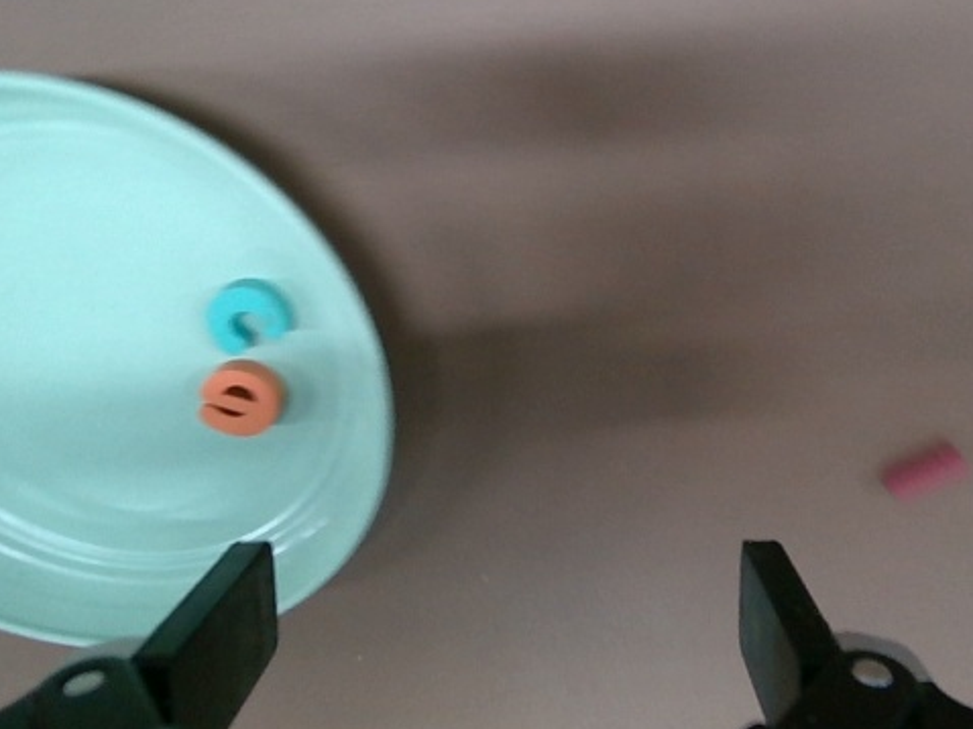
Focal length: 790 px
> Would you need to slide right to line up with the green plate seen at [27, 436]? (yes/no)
No.
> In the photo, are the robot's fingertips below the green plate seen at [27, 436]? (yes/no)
Yes.
